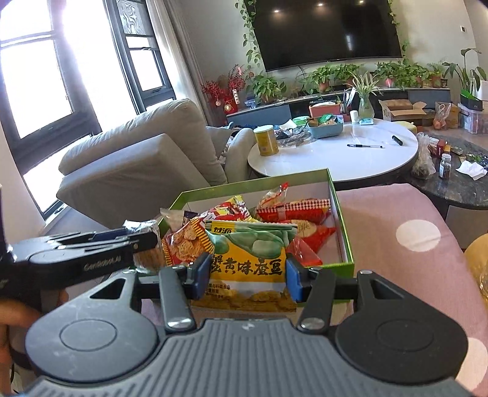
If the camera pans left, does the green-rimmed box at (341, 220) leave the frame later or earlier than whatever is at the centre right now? Earlier.
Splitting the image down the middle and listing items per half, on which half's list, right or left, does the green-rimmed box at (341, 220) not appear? Left.
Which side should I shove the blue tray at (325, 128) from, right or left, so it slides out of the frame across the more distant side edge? Right.
